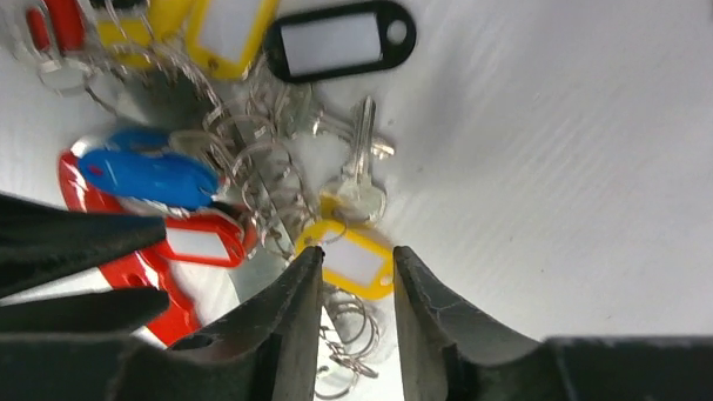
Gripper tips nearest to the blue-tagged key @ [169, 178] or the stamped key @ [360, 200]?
stamped key
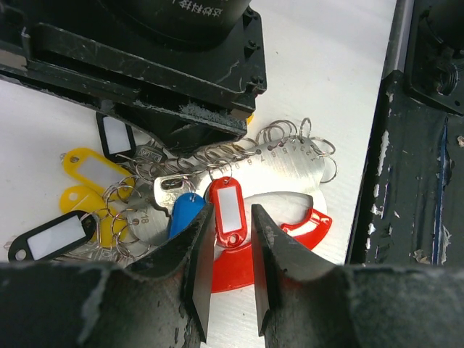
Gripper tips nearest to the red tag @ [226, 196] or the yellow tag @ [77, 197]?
red tag
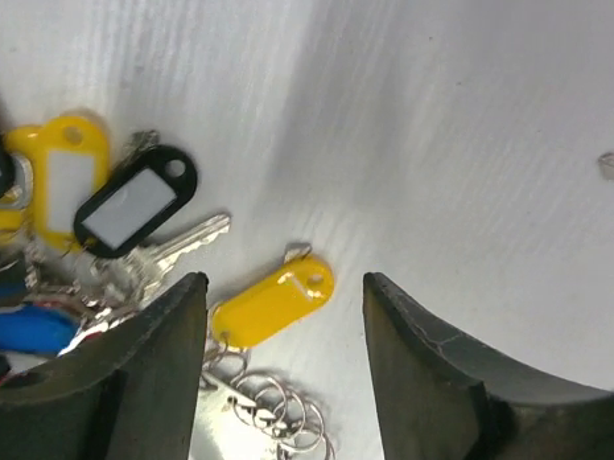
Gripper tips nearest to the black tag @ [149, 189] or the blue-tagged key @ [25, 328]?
black tag
